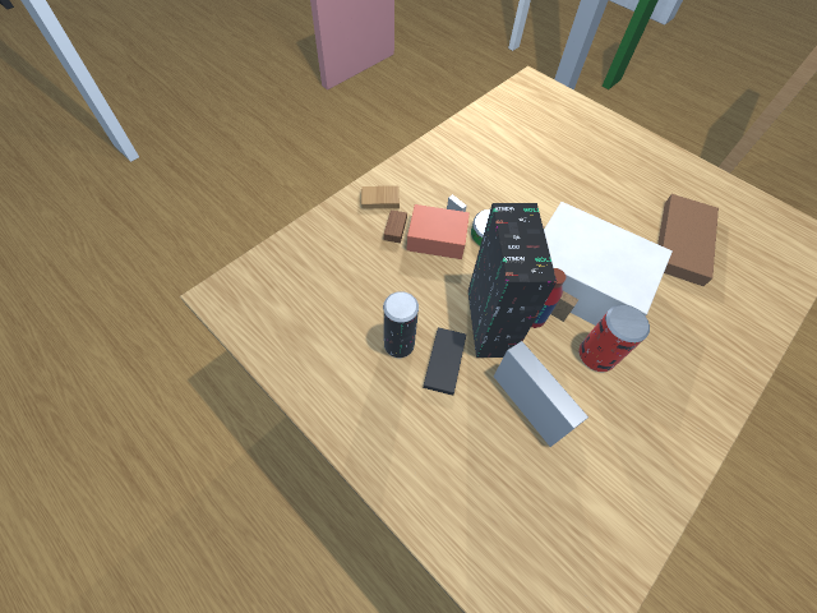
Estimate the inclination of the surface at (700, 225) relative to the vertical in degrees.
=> around 90°
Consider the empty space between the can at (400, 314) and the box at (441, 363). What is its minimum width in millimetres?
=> around 31 mm
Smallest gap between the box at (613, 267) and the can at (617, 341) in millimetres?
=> around 22 mm
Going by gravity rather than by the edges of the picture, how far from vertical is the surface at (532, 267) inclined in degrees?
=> around 90°
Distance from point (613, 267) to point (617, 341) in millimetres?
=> around 157 mm
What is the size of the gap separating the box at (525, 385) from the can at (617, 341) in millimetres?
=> around 117 mm
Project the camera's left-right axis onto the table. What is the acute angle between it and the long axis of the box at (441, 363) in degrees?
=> around 76°
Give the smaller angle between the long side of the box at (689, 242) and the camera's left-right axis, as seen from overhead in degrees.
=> around 67°
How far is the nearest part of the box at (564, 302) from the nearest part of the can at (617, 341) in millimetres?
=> around 47 mm
